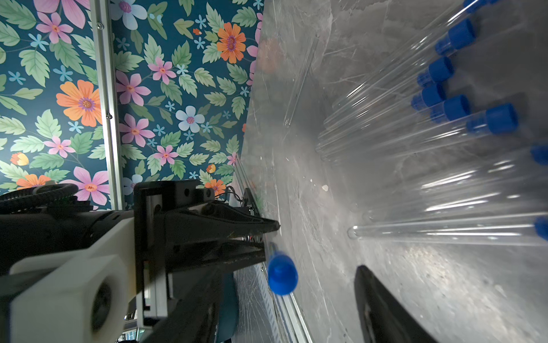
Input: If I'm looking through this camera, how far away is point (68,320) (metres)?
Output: 0.073 metres
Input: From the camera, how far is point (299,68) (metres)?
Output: 0.349 metres
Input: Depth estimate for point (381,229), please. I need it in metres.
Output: 0.189 metres
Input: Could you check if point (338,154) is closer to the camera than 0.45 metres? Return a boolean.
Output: True
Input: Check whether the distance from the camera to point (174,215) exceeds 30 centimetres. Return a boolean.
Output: False
